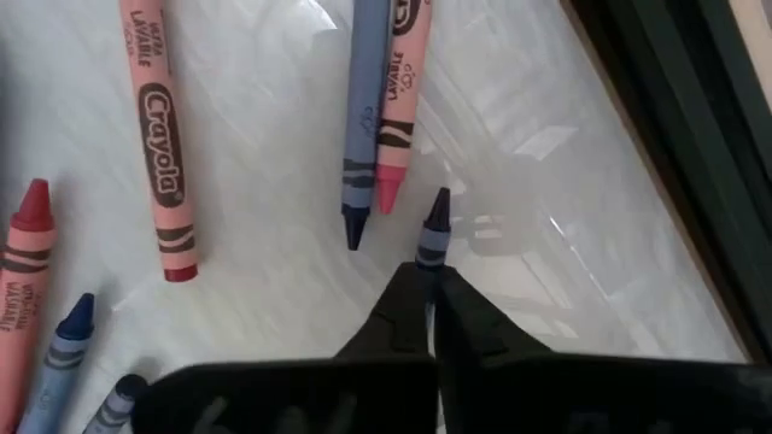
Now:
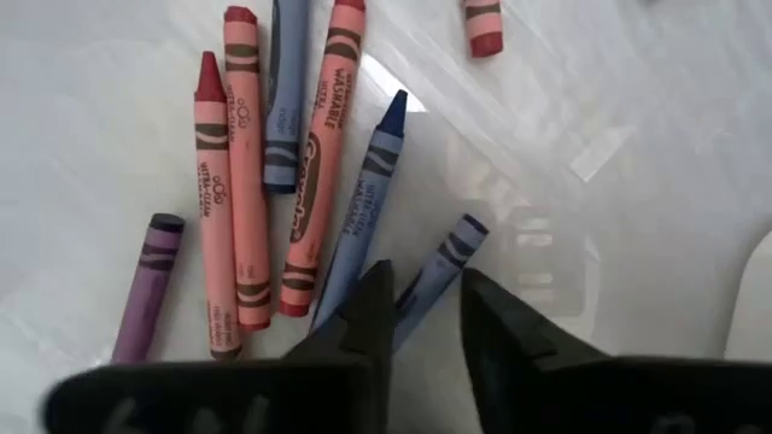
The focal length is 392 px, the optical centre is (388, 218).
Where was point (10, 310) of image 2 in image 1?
out of view
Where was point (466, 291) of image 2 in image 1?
on the gripper
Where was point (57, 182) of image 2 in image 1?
out of view
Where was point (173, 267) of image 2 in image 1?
out of view
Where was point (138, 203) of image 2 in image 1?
out of view
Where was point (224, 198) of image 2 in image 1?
out of view
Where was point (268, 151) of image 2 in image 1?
out of view
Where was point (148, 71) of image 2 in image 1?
out of view
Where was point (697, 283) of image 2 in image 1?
out of view
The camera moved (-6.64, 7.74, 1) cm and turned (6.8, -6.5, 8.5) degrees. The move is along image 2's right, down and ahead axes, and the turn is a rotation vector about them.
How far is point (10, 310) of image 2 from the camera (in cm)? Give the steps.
In image 1: out of view, so can't triangulate
Depth by eye ≈ 10.7 cm
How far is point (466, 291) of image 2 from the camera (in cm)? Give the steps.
In image 1: it moves with the camera, so can't triangulate
Depth by eye ≈ 9.1 cm
